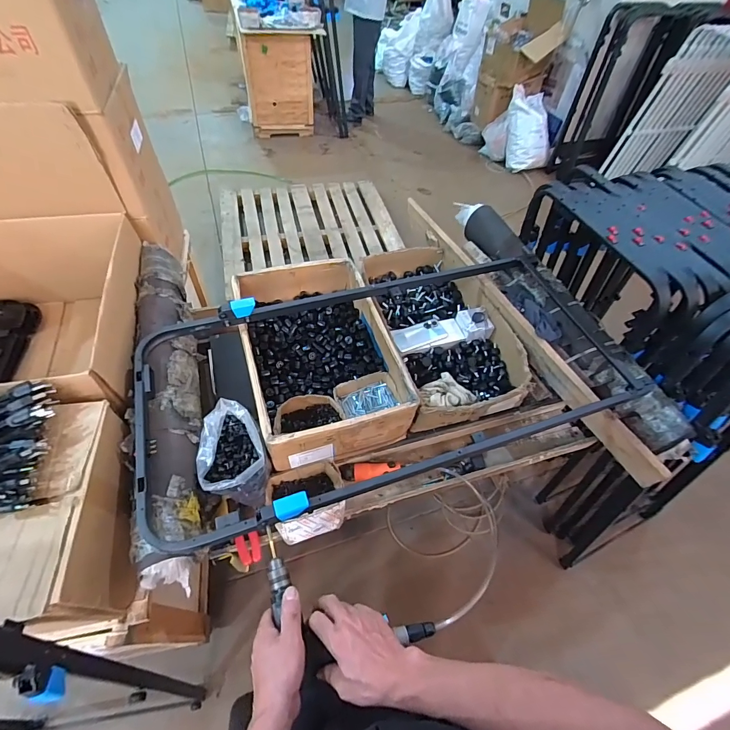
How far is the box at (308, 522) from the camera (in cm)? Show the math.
Edges: (266, 501), (341, 475)
Physical size ≈ 17.7 cm
Size in the image = √((341 − 266)² + (501 − 475)²) = 79 px
Focal length ≈ 380 px
Depth = focal length × physical size / size in the image = 380 × 17.7 / 79 = 85.1 cm
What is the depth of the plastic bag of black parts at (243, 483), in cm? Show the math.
Edges: (235, 400), (235, 501)
Physical size ≈ 21.9 cm
Size in the image = 501 − 400 = 101 px
Depth = focal length × physical size / size in the image = 380 × 21.9 / 101 = 82.4 cm
